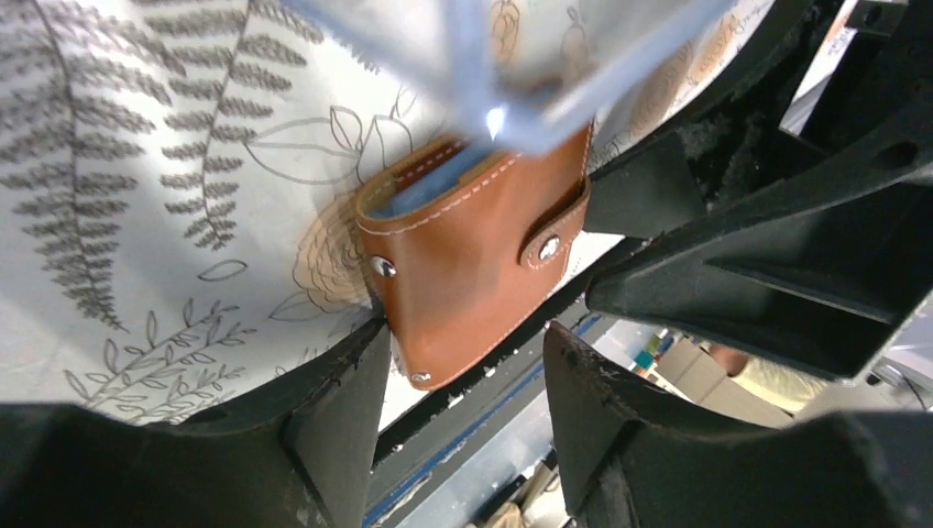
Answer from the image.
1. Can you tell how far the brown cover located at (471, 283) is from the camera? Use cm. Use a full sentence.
The camera is separated from the brown cover by 13.9 cm.
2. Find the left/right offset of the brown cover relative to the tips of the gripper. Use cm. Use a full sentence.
In the left-right direction, the brown cover is displaced from the claw by 0.3 cm to the right.
